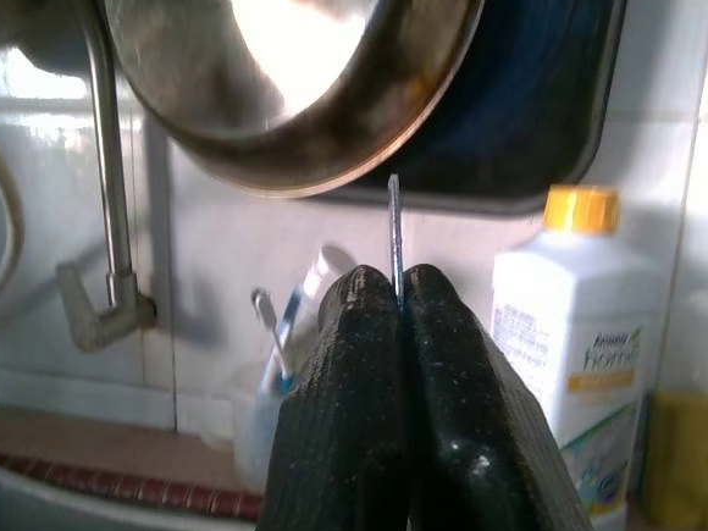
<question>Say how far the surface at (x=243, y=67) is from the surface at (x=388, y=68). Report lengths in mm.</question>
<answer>Close to 88 millimeters.</answer>
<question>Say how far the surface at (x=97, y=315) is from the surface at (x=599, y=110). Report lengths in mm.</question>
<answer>Close to 364 millimeters.</answer>
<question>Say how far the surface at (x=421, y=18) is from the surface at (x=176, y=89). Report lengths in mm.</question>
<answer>Close to 161 millimeters.</answer>
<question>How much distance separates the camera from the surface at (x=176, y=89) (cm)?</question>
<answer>31.3 centimeters or so.</answer>
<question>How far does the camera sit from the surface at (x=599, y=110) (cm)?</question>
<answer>Around 29.0 centimeters.</answer>
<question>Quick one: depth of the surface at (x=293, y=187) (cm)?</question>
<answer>I'd estimate 32.7 centimeters.</answer>
